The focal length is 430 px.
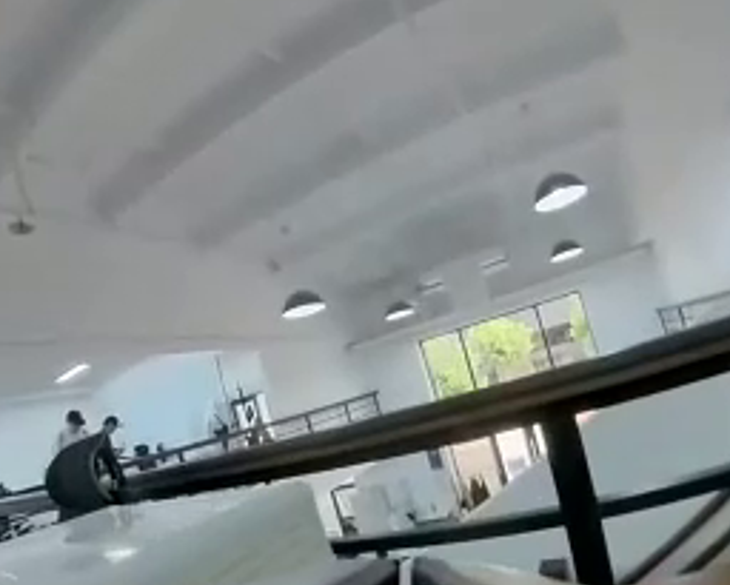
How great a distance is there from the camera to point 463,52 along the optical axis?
3.35 meters

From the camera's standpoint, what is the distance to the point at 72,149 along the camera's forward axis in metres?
3.22

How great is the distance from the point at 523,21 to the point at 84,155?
12.323ft

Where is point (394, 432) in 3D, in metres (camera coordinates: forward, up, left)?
(0.713, -0.241, -0.050)

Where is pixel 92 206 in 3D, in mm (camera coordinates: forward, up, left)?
(3981, 897, 2714)

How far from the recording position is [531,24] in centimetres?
311.4

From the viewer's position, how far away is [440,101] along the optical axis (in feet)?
12.52

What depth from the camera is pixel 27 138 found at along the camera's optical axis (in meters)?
2.84

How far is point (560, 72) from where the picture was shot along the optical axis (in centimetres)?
355.6

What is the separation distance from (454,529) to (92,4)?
3243 millimetres

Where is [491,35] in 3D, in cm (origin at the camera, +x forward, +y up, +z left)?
(321.3, 212.3, -99.1)

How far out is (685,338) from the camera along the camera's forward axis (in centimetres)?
52.1

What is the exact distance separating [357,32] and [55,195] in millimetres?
3005

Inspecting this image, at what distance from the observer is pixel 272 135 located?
386.4 cm

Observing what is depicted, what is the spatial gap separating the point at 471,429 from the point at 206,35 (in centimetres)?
320.2

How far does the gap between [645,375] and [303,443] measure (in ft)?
2.02

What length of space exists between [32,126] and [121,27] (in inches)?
44.36

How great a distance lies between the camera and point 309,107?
364.8 cm
